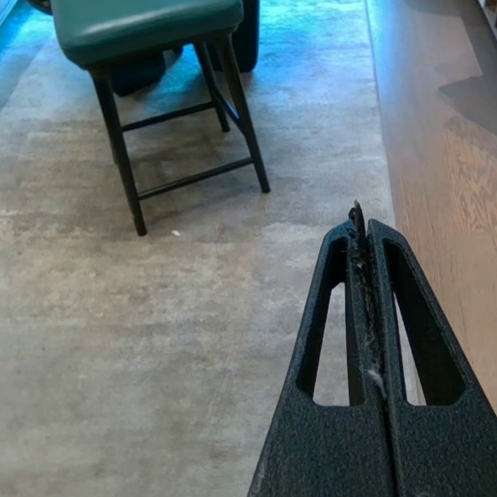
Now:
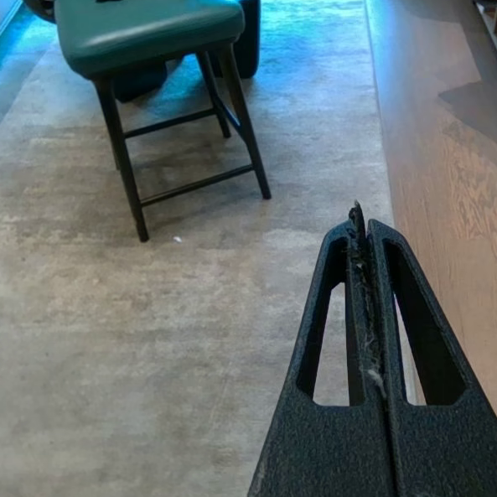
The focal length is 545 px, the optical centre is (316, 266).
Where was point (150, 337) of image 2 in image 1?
[147, 331]
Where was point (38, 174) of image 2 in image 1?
[35, 168]
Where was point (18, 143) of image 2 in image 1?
[15, 137]
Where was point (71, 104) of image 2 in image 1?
[69, 98]
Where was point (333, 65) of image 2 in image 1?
[333, 59]
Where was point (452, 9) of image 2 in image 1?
[453, 3]
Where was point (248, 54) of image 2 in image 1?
[247, 49]
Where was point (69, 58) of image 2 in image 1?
[65, 47]
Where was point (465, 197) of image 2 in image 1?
[466, 191]
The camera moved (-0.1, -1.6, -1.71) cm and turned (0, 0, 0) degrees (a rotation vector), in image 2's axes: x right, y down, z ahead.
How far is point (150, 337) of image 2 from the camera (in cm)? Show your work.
Match in image 1: (147, 331)
Lens distortion: small
Corrected for the turn = (147, 331) rotated by (0, 0, 0) degrees = (147, 331)
Disparity in y = 331 - 337 = -6 px, too small to triangulate
Depth by eye ≈ 140.3 cm
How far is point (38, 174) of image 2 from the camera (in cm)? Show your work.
Match in image 1: (35, 168)
Lens distortion: small
Corrected for the turn = (35, 168) rotated by (0, 0, 0) degrees = (35, 168)
Disparity in y = 168 - 174 = -6 px, too small to triangulate
Depth by eye ≈ 185.3 cm
